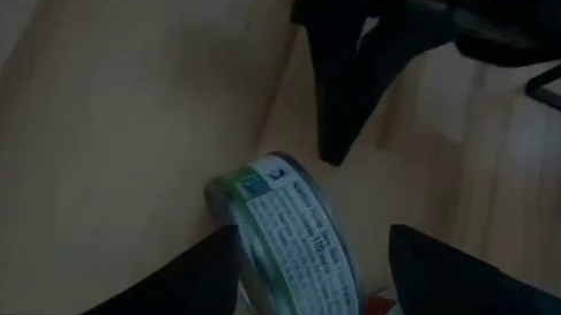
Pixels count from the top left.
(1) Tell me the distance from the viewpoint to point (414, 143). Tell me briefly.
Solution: The image puts point (414, 143) at a depth of 25.0 centimetres.
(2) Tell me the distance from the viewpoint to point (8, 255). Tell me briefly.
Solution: The image puts point (8, 255) at a depth of 17.2 centimetres.
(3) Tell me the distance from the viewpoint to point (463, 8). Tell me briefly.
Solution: The image puts point (463, 8) at a depth of 16.1 centimetres.
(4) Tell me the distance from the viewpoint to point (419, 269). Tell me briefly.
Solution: The image puts point (419, 269) at a depth of 8.6 centimetres.
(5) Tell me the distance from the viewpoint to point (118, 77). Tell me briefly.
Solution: The image puts point (118, 77) at a depth of 20.8 centimetres.
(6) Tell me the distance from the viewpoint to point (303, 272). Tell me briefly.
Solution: The image puts point (303, 272) at a depth of 12.3 centimetres.
